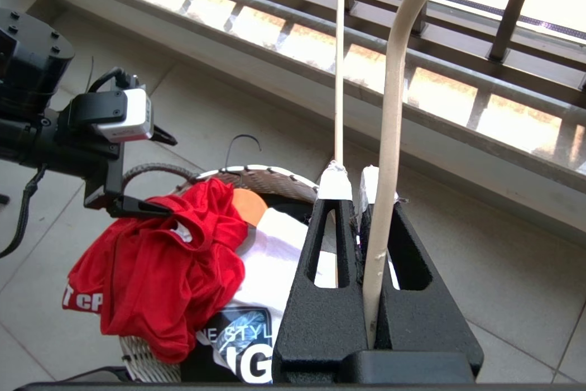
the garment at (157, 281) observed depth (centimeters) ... 40
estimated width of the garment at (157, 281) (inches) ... 9
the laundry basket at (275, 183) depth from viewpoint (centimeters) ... 53
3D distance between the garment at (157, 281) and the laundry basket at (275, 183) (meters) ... 0.21
